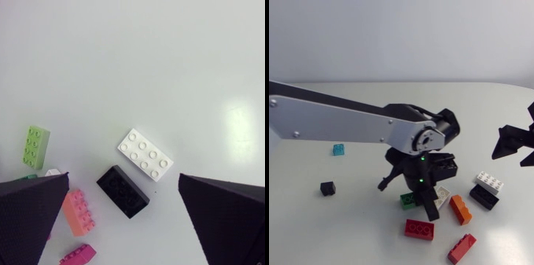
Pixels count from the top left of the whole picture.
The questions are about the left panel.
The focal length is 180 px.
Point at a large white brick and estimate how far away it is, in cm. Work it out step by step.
Position in the image: (145, 153)
Edges: (124, 138), (165, 173)
Size in the image = √((165 − 124)² + (173 − 138)²) = 54 px
Real size ≈ 6.3 cm
Distance from the camera = focal length × real size / size in the image = 180 × 6.3 / 54 = 21.0 cm
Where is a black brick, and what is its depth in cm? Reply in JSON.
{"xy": [126, 191], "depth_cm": 20.7}
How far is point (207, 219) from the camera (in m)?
0.07
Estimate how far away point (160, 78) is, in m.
0.23
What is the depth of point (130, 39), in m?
0.24
